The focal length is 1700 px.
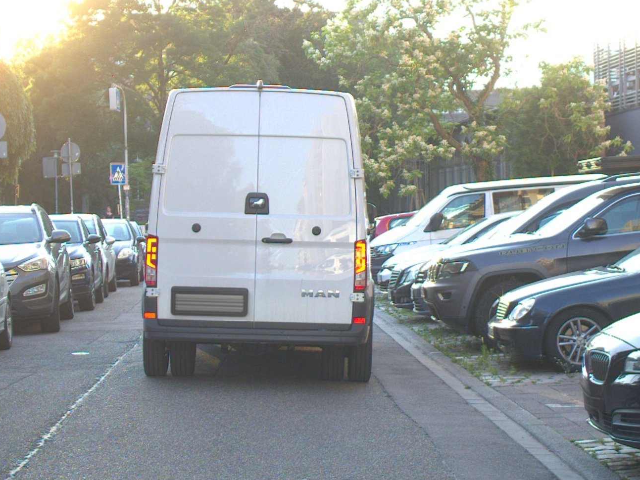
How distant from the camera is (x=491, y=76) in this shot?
6686cm

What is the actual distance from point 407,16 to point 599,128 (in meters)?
9.91

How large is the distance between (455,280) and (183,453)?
8.43m

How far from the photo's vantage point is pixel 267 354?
15.1 metres

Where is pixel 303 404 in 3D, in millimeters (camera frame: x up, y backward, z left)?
(-1298, -13498, 130)

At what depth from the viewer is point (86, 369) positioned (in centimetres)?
1626

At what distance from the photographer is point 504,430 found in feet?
39.7

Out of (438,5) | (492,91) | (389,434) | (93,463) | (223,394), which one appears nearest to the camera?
(93,463)

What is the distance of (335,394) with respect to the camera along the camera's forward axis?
1423 cm

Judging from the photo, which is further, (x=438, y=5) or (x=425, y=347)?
(x=438, y=5)

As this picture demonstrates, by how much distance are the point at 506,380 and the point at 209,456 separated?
5778 millimetres

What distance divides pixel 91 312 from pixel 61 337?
5510mm

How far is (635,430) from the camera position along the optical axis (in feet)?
30.9

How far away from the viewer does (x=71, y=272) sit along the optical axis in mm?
21858

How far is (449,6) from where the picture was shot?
60502 mm

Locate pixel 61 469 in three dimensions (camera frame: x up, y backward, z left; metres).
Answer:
(-1.35, -9.95, 1.52)

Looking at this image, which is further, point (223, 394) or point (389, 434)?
point (223, 394)

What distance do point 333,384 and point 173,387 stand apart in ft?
4.85

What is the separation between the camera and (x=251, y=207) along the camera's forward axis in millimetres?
14030

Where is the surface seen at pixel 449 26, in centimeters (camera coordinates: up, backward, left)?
(752, -6034, -459)

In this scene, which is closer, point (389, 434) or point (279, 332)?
point (389, 434)

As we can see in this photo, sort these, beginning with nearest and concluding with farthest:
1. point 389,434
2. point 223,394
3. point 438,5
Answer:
point 389,434
point 223,394
point 438,5

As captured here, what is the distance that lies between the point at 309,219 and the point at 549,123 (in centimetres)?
6044
